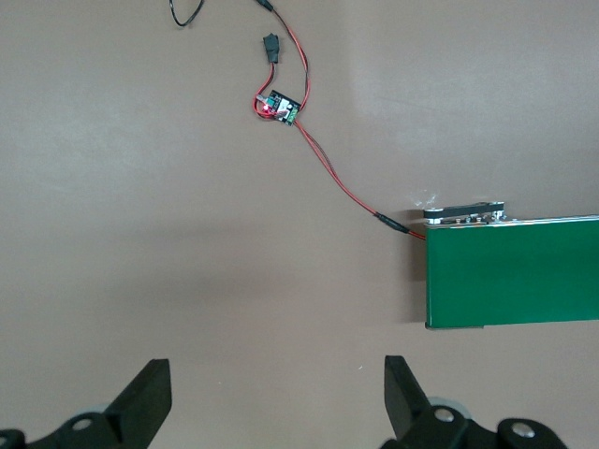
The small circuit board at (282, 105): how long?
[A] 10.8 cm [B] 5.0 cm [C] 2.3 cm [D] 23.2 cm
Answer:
B
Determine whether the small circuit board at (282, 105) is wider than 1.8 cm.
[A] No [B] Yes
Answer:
B
